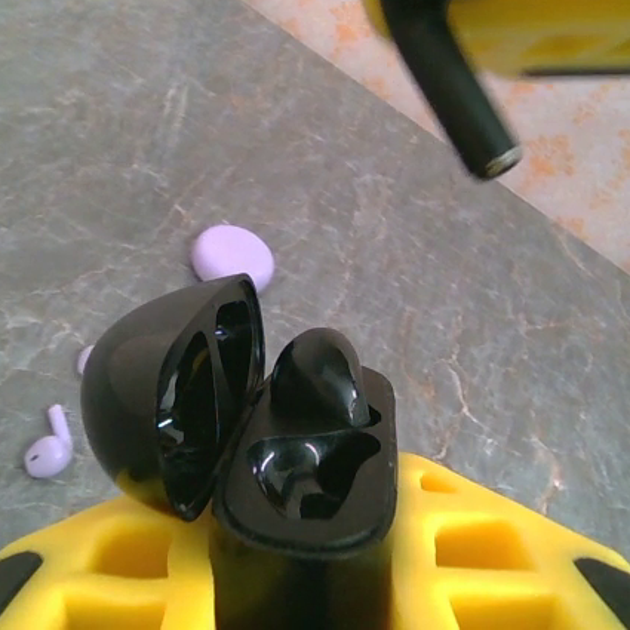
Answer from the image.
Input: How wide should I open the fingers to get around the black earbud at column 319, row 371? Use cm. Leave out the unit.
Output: 1.2
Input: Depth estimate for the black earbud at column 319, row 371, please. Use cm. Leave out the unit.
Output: 7.7
